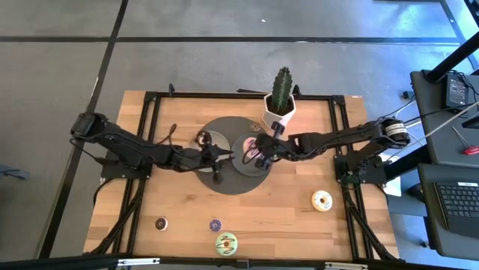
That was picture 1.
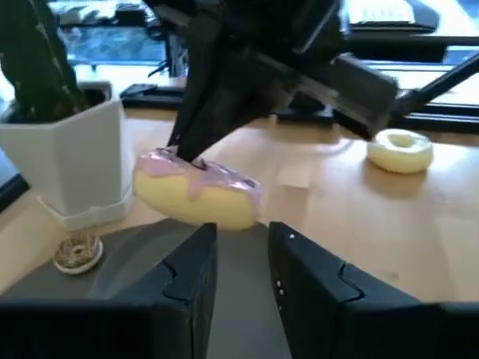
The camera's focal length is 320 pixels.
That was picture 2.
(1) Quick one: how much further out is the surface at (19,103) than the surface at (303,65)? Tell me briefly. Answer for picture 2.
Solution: Roughly 13.3 cm.
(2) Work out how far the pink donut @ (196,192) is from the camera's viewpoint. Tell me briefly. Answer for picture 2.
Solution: About 16.8 cm.
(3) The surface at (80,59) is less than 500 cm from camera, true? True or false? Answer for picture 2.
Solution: true
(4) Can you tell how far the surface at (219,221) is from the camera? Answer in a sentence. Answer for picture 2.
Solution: It's 17.0 cm away.
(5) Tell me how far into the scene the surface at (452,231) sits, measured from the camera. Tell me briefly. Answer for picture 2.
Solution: Close to 36.5 cm.
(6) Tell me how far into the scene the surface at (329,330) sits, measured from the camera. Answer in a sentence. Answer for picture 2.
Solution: The camera is 6.5 cm from the surface at (329,330).
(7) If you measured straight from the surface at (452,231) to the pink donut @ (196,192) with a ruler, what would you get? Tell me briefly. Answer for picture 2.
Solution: About 32.4 cm apart.
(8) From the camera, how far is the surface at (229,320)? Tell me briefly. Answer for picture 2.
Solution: 27.6 cm or so.
